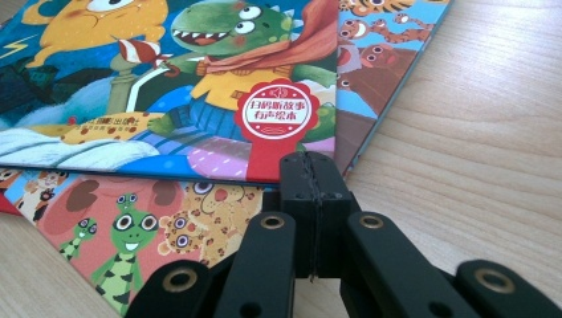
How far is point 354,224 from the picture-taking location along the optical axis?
2.69 inches

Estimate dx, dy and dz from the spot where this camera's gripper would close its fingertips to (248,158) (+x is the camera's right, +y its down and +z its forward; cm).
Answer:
(-2.1, -0.7, 0.1)

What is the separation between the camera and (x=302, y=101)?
0.129 metres

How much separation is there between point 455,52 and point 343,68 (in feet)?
0.258

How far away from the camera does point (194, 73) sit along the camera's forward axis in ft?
0.475

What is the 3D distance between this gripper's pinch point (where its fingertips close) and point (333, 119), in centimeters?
2.9

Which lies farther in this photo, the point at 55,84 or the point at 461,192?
the point at 55,84

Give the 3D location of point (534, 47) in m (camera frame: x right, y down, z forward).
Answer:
(0.148, -0.065, 0.167)

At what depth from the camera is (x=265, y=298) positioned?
4.7cm

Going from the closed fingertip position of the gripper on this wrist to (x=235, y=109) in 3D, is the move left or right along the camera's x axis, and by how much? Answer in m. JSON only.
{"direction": "left", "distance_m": 0.029}

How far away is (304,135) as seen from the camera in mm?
107

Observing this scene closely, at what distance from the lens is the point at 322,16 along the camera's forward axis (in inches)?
6.11

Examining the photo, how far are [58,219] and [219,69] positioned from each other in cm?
9.7

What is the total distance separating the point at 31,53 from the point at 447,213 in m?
0.242

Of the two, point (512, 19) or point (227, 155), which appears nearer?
point (227, 155)

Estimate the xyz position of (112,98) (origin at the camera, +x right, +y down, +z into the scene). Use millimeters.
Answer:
(-84, -30, 143)

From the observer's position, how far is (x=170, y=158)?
0.122 m

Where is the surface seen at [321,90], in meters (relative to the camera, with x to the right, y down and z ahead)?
(0.019, -0.031, 0.131)

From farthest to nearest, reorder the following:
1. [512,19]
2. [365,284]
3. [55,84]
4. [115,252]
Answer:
[512,19]
[55,84]
[115,252]
[365,284]

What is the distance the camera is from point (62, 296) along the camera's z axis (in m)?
0.126

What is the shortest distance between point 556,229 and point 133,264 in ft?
0.549

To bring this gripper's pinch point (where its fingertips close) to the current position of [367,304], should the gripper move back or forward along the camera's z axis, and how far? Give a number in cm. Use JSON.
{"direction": "back", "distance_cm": 5.1}

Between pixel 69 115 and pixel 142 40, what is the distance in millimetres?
58

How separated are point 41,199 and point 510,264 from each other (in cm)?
19.8

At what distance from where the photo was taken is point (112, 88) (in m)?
0.147

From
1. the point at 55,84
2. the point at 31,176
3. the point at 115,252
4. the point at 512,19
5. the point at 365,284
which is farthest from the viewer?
the point at 512,19

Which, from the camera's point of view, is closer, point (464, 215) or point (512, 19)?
point (464, 215)
